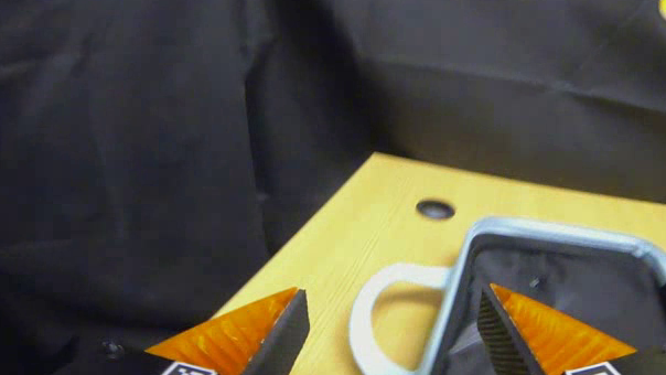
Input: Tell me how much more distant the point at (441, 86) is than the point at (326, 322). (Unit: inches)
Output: 9.1 in
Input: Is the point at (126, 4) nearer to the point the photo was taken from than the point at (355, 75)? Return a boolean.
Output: True
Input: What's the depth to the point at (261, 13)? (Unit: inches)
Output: 20.1 in
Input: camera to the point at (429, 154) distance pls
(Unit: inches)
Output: 22.4 in
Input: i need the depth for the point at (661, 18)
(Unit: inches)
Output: 11.5 in
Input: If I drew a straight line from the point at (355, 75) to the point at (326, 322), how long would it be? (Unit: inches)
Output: 17.1 in
